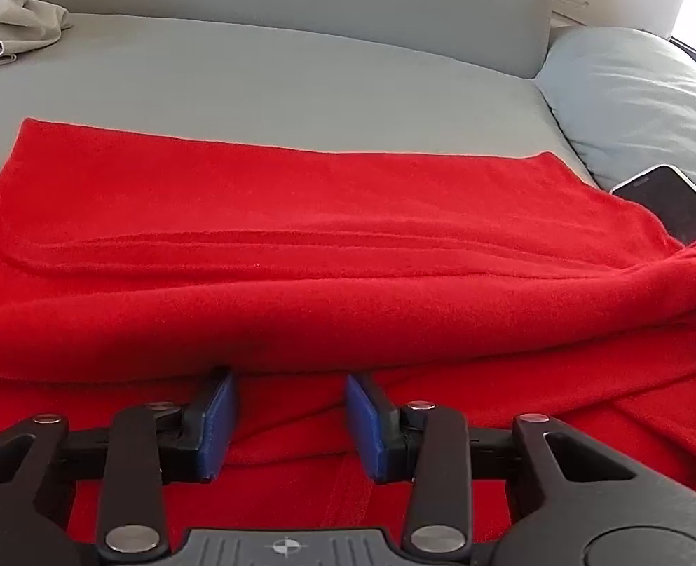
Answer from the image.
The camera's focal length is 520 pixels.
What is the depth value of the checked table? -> No checked table in view, so I can't say.
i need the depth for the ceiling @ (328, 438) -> I don't see the ceiling anywhere in the frame.
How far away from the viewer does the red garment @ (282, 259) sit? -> 18.8 cm
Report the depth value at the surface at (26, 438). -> 8.0 cm
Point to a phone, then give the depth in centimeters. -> (675, 207), 37.7 cm
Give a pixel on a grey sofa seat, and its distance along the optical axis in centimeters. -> (248, 83), 39.6 cm
